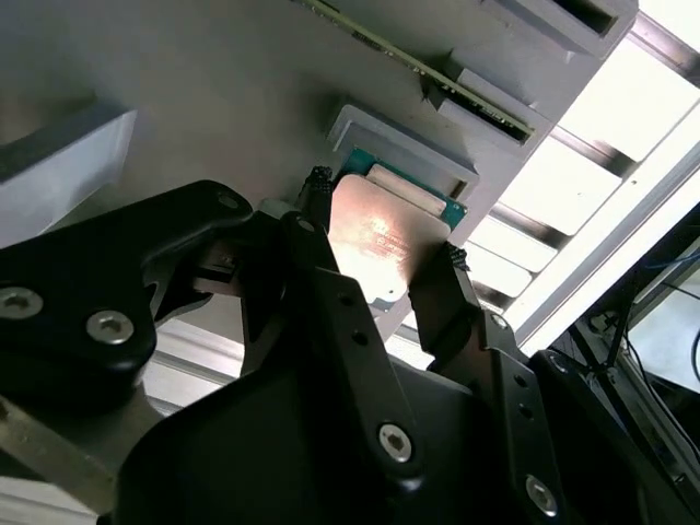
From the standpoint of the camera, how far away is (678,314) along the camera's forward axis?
3.665 feet

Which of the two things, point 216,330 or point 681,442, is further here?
point 681,442

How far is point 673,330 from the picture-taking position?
115.0 cm

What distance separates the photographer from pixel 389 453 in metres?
0.06

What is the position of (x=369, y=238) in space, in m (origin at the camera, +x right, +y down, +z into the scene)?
(0.007, -0.007, 0.147)

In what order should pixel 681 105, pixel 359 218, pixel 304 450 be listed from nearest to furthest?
pixel 304 450 → pixel 359 218 → pixel 681 105

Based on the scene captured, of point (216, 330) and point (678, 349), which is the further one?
point (678, 349)

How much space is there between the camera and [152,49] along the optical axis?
0.15 m

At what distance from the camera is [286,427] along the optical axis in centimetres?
6.5

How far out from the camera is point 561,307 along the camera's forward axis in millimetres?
218

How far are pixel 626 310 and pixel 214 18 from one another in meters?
1.08

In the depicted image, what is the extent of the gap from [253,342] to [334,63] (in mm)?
102

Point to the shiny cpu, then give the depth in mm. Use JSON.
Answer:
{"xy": [383, 242], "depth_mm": 148}

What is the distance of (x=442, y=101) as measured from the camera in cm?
13.5

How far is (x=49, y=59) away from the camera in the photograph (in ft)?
0.50

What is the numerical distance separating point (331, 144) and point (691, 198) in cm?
15.7

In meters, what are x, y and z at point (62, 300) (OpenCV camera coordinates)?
(-0.043, 0.006, 0.064)

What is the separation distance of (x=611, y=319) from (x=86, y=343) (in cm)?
141.0
